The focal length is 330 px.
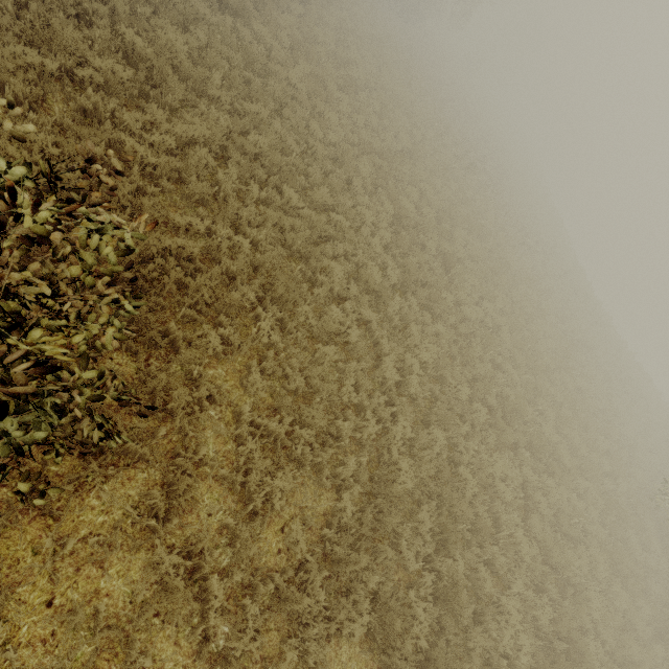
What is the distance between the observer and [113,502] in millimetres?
3609

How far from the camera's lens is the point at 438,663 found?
4.91 meters

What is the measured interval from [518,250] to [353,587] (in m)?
20.4

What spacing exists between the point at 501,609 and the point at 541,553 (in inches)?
74.0

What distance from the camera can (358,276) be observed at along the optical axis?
8164 millimetres

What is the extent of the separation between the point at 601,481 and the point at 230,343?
1376 cm

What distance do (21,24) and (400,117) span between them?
15.0 m

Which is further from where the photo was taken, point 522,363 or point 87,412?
point 522,363

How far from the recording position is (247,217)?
675cm

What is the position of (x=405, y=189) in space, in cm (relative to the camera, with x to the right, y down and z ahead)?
(284, -583, 1346)

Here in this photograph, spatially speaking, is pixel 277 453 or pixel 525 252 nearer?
pixel 277 453

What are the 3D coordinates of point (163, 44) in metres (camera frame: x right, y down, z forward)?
(-3.57, -6.05, 6.98)

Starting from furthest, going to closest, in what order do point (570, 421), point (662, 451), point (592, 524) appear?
1. point (662, 451)
2. point (570, 421)
3. point (592, 524)

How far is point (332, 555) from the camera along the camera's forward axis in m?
4.81

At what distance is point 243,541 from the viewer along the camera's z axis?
13.4 feet

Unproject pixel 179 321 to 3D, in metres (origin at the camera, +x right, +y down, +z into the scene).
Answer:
(-2.38, -0.20, 5.12)

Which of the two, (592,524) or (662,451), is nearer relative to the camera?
(592,524)

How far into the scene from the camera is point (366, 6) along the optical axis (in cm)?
2373

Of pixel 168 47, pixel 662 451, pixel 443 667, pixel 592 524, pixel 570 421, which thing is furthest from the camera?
pixel 662 451

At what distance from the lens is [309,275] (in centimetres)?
733

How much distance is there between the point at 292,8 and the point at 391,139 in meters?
6.77

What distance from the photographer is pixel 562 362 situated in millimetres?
14844
